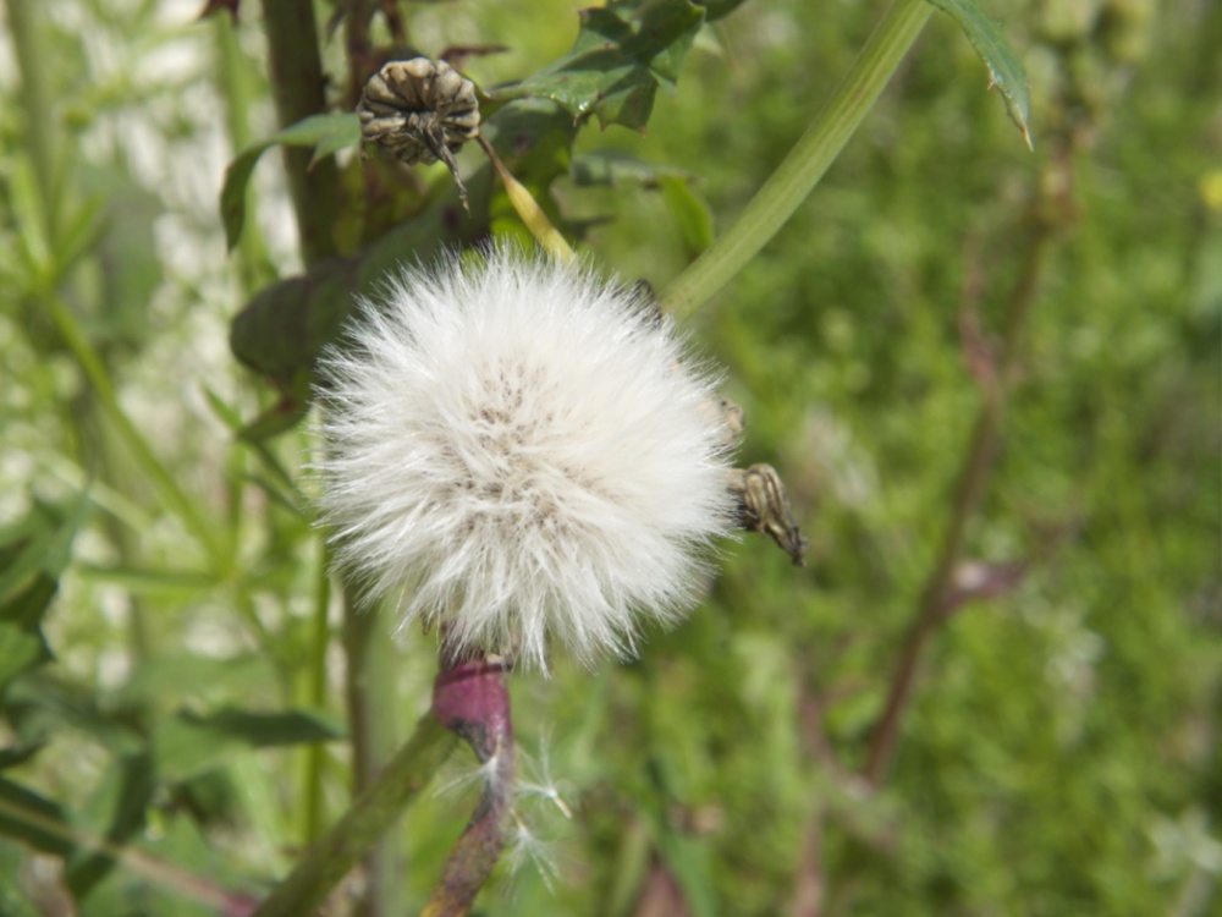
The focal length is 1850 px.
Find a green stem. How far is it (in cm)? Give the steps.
Location: (317, 697)
Opposite edges: (312, 841), (321, 538)
Apparent size = √((321 - 312)² + (841 - 538)²) = 303 px
True size ≈ 3.0 cm
Depth = focal length · true size / apparent size = 1850 · 3.0 / 303 = 18.3 cm
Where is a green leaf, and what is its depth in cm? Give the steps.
Location: (231, 737)
Opposite edges: (155, 752), (329, 720)
Apparent size = √((329 - 155)² + (752 - 720)²) = 177 px
True size ≈ 1.6 cm
Depth = focal length · true size / apparent size = 1850 · 1.6 / 177 = 16.7 cm
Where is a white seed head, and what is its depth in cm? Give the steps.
Location: (522, 456)
Opposite edges: (353, 324), (694, 588)
Apparent size = √((694 - 353)² + (588 - 324)²) = 431 px
True size ≈ 2.9 cm
Depth = focal length · true size / apparent size = 1850 · 2.9 / 431 = 12.4 cm
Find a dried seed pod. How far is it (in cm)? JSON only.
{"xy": [419, 113], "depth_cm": 12.0}
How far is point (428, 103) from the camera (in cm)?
12.0
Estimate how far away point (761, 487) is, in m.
0.127
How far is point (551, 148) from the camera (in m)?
0.134
